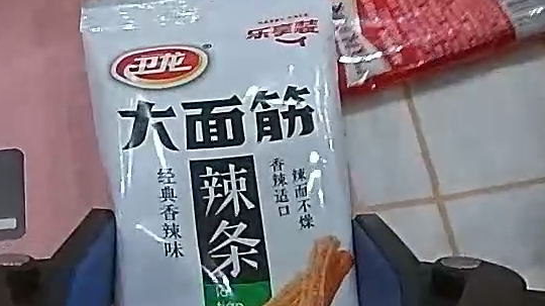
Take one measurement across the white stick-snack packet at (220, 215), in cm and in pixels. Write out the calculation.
Real size ≈ 4.5 cm
Endpoints: (117, 223), (350, 206)
Size in the image = sqrt((350 - 117)^2 + (223 - 206)^2) = 234 px
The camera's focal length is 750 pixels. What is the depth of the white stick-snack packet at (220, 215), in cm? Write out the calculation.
Depth = focal length * real size / size in the image = 750 * 4.5 / 234 = 14.4 cm
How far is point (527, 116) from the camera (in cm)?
20.2
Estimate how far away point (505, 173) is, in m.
0.192
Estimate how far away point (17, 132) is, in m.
0.190
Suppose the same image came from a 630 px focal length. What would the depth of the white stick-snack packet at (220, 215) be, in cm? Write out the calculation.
Depth = focal length * real size / size in the image = 630 * 4.5 / 234 = 12.1 cm
